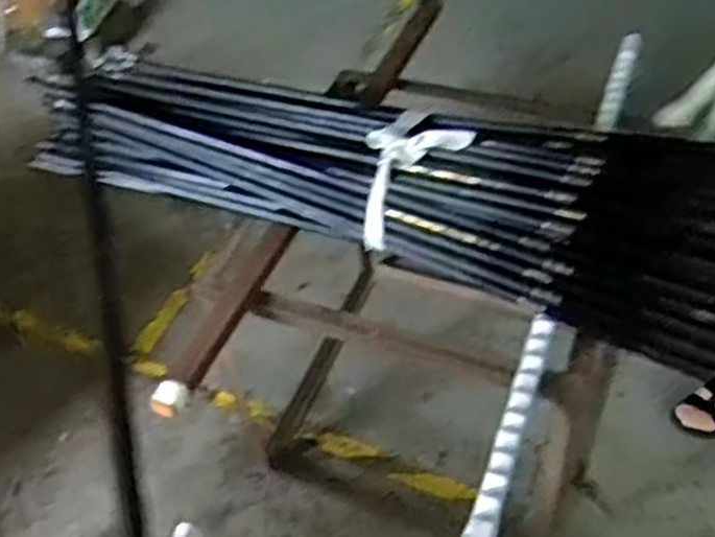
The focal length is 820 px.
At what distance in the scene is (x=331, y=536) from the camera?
135.2cm

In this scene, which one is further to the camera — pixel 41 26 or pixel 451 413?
pixel 41 26

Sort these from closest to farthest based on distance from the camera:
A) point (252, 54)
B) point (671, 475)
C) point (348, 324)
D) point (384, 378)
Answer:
point (348, 324) < point (671, 475) < point (384, 378) < point (252, 54)

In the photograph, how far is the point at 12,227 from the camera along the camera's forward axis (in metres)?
2.121

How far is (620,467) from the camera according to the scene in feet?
4.538

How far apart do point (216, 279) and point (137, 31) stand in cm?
146.4

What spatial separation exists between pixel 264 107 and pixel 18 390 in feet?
2.700

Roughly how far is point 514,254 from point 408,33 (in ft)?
1.833

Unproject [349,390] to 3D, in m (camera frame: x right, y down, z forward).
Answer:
(-0.016, 0.234, 1.568)

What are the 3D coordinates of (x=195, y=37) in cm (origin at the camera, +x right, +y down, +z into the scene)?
(-50.7, -72.5, 254.6)

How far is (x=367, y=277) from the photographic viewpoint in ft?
5.558

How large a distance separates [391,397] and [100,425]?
1.777ft

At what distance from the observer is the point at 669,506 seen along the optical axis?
1.341m

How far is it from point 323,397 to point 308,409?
36 millimetres

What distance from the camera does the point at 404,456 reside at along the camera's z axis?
56.44 inches

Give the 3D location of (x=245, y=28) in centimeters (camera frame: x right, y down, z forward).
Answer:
(-35.3, -75.6, 256.6)

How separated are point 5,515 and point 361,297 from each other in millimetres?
783

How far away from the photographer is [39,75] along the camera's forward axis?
228.6 centimetres

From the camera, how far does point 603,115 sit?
1233mm

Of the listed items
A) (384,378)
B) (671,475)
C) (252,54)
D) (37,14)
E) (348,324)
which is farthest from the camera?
(252,54)

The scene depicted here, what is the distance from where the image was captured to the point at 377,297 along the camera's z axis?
67.04 inches

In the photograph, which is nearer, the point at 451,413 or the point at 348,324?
the point at 348,324

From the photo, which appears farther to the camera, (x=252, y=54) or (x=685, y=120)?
(x=252, y=54)
